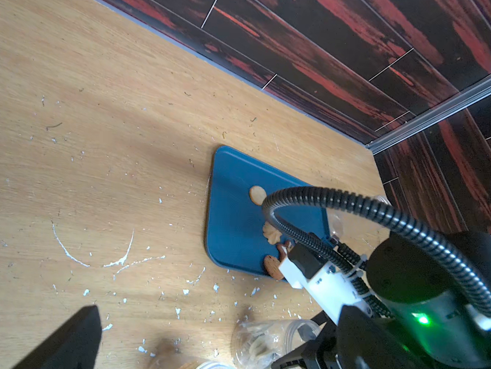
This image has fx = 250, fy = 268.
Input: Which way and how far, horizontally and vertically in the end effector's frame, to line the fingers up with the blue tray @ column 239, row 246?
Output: Right 4.2 cm and down 20.4 cm.
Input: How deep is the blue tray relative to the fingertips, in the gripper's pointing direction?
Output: About 26.8 cm.
